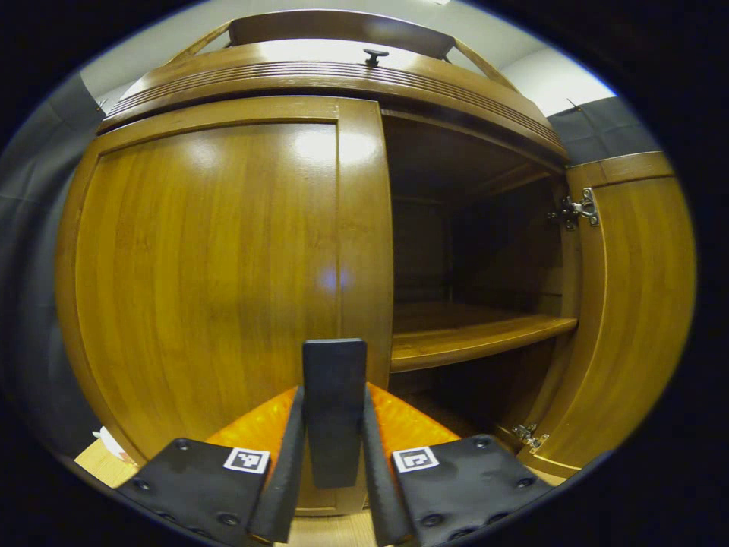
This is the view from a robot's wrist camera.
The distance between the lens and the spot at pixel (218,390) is 12.8 centimeters.
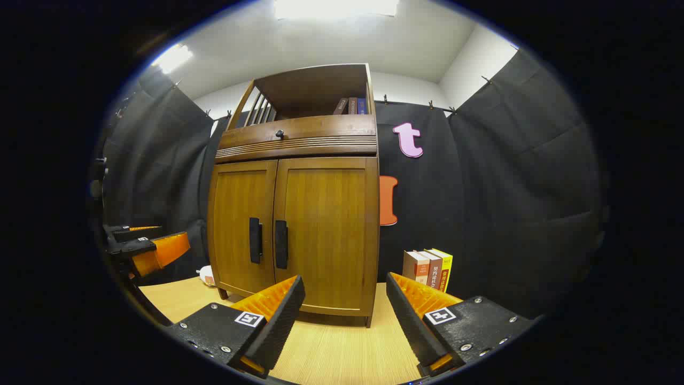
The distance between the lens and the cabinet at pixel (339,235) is 40.6 centimeters.
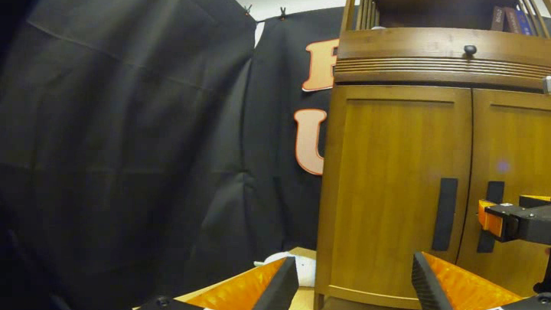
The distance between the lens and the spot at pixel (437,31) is 37.4 centimeters.
